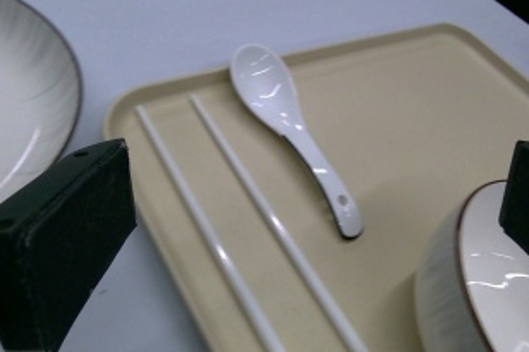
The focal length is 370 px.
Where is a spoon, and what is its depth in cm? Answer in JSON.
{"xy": [263, 86], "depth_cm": 23.7}
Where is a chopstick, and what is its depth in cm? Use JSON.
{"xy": [246, 297], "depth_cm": 16.6}
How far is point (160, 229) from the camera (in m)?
0.17
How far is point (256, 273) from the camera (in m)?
0.18
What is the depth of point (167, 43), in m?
0.26
